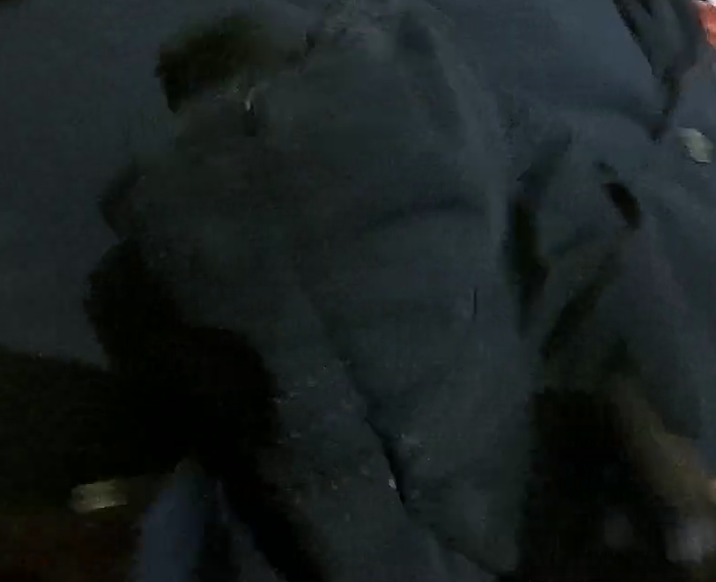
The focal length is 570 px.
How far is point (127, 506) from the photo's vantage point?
0.261 ft

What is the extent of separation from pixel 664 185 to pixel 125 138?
173mm

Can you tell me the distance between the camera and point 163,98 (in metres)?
0.150

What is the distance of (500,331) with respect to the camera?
0.401ft

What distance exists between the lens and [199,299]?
0.103 metres

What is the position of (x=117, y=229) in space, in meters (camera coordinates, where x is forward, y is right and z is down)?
(0.129, -0.058, -0.013)

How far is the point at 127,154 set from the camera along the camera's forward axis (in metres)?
0.139

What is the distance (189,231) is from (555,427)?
86 millimetres

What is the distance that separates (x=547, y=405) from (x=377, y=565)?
2.09 inches

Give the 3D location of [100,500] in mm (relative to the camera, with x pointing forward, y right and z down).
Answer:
(80, -42, 34)

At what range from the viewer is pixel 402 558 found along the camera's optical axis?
94 millimetres

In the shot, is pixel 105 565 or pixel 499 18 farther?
pixel 499 18

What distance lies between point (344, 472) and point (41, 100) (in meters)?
0.130

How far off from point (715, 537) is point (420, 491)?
5.3 cm

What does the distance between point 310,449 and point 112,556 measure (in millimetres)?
39

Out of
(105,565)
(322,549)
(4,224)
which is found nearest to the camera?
(105,565)

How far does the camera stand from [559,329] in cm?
13.0

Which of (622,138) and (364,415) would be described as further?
(622,138)

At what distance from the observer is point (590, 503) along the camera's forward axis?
0.343 ft

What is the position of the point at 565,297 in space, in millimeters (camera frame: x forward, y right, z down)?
(134, 51, 2)

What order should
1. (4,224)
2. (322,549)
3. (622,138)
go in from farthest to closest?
(622,138)
(4,224)
(322,549)

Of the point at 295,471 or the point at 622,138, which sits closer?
the point at 295,471

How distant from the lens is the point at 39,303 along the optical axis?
0.383 ft
